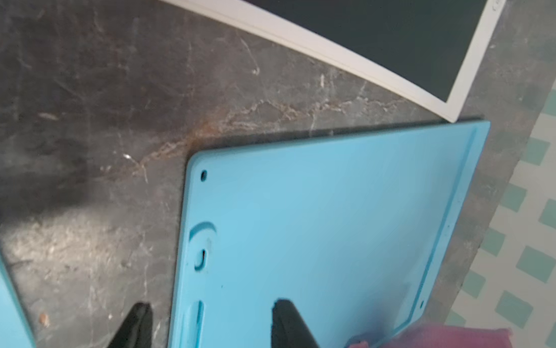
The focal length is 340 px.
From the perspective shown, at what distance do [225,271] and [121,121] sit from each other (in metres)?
0.085

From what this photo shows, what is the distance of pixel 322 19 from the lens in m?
0.141

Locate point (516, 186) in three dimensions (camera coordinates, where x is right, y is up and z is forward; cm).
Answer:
(29.7, -1.1, 51.5)

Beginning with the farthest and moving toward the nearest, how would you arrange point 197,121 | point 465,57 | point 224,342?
point 465,57
point 224,342
point 197,121

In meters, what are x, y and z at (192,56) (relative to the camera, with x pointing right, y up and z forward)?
(-0.029, 0.038, 0.110)

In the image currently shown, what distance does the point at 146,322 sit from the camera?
9.0 centimetres

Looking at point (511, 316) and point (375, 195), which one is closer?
point (375, 195)

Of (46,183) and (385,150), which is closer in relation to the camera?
(46,183)

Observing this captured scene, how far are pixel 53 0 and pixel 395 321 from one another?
347 mm

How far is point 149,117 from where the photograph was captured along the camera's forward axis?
4.22 inches

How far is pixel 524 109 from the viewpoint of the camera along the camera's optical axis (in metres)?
0.385

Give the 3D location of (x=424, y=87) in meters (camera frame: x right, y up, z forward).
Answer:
(0.085, 0.050, 0.222)

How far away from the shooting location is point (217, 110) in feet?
0.412

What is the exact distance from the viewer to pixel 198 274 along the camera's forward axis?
5.78 inches

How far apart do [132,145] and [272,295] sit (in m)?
0.119

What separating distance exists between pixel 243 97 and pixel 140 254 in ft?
0.228

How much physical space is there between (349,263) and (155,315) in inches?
5.36

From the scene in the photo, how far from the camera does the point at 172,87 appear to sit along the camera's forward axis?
109 millimetres

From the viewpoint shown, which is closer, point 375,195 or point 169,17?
point 169,17

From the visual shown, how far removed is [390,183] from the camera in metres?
0.239

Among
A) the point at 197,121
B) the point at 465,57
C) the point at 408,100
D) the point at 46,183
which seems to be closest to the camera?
the point at 46,183

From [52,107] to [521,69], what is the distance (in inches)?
14.53

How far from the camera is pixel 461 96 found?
261 mm
